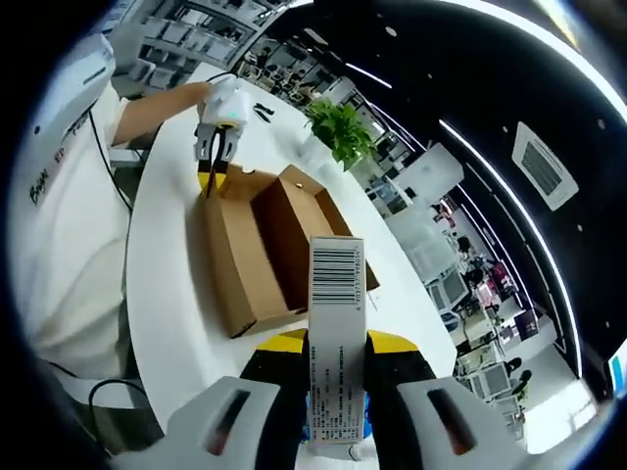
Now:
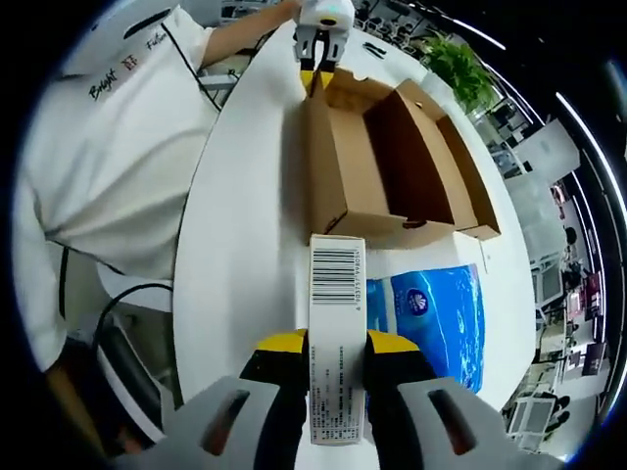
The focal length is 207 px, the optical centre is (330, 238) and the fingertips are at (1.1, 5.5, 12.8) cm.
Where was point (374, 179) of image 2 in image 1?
[266, 268]
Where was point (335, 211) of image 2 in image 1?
[244, 313]
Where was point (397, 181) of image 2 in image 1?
[284, 264]
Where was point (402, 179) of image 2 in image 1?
[287, 262]
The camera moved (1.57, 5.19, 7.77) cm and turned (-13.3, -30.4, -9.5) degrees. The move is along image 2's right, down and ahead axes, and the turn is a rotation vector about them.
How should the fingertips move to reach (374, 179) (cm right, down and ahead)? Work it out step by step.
Match in image 1: (266, 268)
Lens distortion: too large to triangulate
Depth ≈ 31.6 cm
Right of the camera ≈ 7.1 cm
Down from the camera ≈ -9.4 cm
Offset = (right, down, depth) − fingertips = (7.1, -9.4, 31.6) − (1.1, 5.5, 12.8) = (6.0, -14.9, 18.8) cm
Would the fingertips close on that exact spot? no
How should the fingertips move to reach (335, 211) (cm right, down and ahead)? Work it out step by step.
Match in image 1: (244, 313)
Lens distortion: too large to triangulate
Depth ≈ 17.8 cm
Right of the camera = (x − centre x) × depth / focal length = (335 − 330) × 17.8 / 207 = 0.4 cm
Down from the camera = (y − centre y) × depth / focal length = (211 − 238) × 17.8 / 207 = -2.3 cm
Offset = (right, down, depth) − fingertips = (0.4, -2.3, 17.8) − (1.1, 5.5, 12.8) = (-0.7, -7.8, 5.0) cm
Would the fingertips close on that exact spot? no
